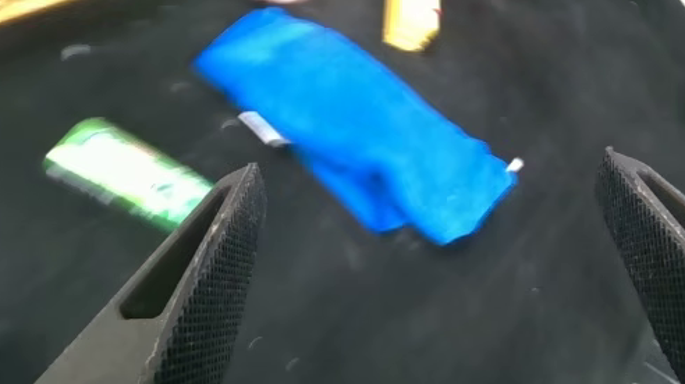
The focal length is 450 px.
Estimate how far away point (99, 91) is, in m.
0.26
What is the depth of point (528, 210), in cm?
37.4
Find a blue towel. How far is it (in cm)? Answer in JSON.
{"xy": [416, 176], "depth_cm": 27.1}
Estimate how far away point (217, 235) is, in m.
0.09
